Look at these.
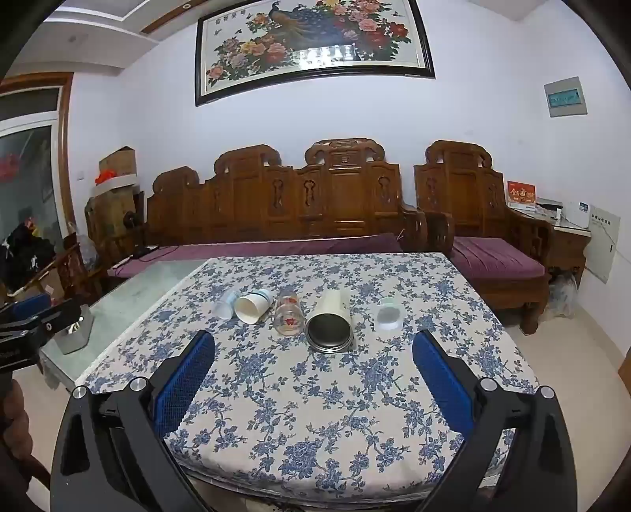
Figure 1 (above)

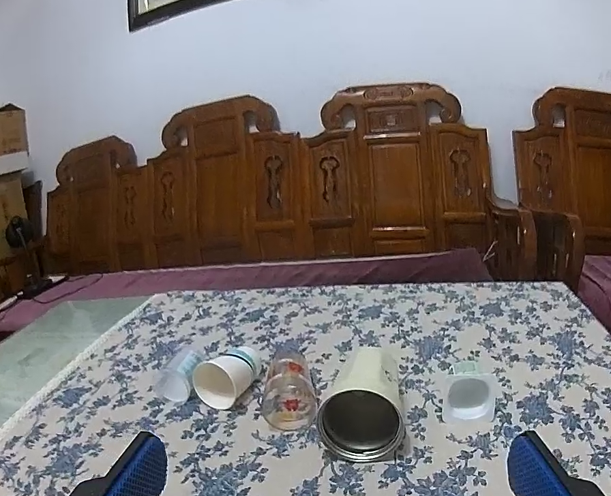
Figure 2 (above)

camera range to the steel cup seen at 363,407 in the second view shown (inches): 16.8
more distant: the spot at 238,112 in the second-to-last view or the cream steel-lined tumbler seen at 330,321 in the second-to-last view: spot at 238,112 in the second-to-last view
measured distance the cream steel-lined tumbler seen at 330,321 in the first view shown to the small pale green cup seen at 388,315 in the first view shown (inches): 4.8
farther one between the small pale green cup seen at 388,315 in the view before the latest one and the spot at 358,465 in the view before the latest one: small pale green cup seen at 388,315 in the view before the latest one
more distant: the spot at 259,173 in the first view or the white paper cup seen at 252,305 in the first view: spot at 259,173 in the first view
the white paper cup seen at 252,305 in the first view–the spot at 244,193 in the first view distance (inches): 50.9
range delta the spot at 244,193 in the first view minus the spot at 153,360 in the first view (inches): 47.5
